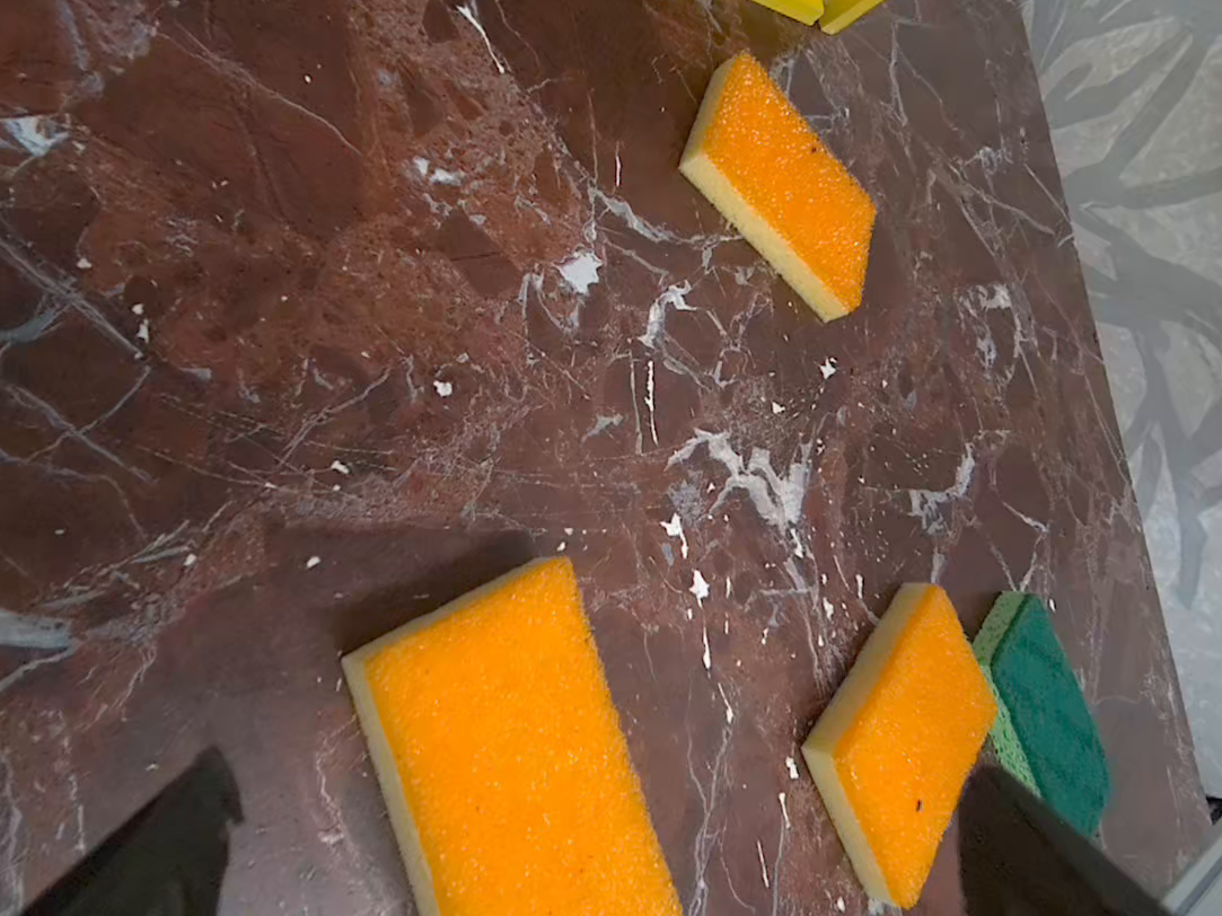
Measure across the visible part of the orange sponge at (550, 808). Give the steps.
True size ~ 7.4 cm
Edges: (402, 854), (637, 782)
Size in pixels = sqrt((637 - 402)**2 + (854 - 782)**2) = 246 px
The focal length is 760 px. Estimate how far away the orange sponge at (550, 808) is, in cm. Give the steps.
Distance from the camera = focal length * true size / size in pixels = 760 * 7.4 / 246 = 22.9 cm
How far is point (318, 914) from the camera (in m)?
0.195
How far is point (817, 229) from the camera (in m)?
0.373
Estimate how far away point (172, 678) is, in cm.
18.6
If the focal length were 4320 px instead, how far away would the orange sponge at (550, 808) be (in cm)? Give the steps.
Distance from the camera = focal length * true size / size in pixels = 4320 * 7.4 / 246 = 130.0 cm
